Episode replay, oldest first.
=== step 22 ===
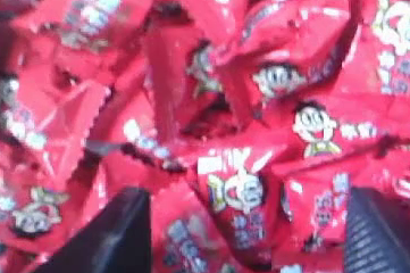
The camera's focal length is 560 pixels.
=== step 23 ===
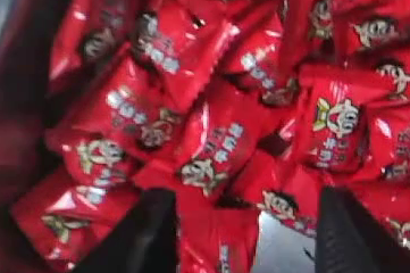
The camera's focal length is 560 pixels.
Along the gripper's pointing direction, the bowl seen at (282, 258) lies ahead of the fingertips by 5.5 centimetres.
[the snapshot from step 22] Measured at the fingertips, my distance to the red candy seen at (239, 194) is 1.5 centimetres.
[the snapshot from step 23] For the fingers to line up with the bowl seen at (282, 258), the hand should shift 1.2 centimetres right.
